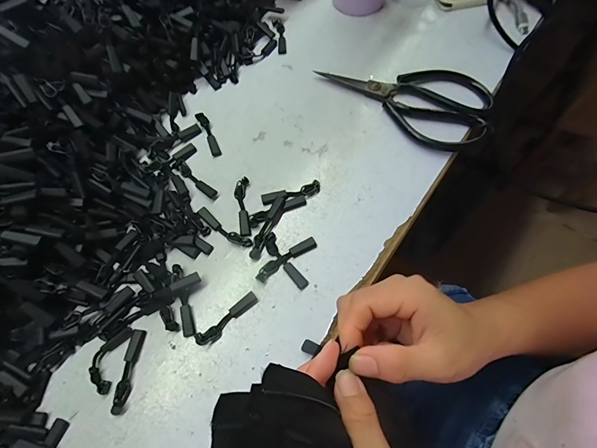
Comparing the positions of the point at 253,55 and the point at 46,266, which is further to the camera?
the point at 253,55

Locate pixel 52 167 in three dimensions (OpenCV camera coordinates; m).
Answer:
(-0.206, -0.047, 0.274)

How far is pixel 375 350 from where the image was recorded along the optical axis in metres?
0.195

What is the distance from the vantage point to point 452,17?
1.276ft

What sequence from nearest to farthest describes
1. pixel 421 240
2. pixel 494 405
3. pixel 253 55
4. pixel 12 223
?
pixel 12 223, pixel 494 405, pixel 253 55, pixel 421 240

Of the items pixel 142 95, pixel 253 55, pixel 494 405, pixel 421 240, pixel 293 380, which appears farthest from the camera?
pixel 421 240

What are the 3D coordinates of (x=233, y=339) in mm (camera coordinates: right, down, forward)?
(-52, 91, 258)

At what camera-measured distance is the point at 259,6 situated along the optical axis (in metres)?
0.399

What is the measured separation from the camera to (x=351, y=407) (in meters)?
0.184

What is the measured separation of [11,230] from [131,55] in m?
0.185

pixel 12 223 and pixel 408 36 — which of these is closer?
pixel 12 223

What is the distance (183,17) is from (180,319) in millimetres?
298

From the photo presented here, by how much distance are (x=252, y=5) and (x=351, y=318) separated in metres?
0.390

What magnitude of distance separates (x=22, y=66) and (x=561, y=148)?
1.215 m

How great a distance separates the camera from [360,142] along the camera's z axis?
0.328 meters

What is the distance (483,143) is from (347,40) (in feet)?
2.737

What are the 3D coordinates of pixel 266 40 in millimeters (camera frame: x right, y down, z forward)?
(-37, -213, 380)

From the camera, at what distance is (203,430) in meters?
0.234

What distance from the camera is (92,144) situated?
30.0 centimetres

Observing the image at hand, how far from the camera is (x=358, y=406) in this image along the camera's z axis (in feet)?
0.605

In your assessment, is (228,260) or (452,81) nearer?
(228,260)

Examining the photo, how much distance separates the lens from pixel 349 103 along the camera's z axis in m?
0.345

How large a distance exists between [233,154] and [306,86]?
0.112 m
